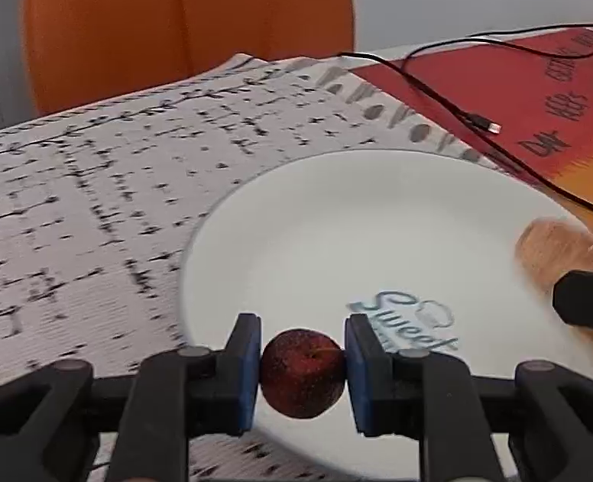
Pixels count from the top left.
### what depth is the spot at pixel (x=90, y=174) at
347 millimetres

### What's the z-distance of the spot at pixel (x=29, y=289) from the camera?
271 millimetres

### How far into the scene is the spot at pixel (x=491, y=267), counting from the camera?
285 millimetres

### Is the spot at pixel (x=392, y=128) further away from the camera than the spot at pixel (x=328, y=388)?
yes

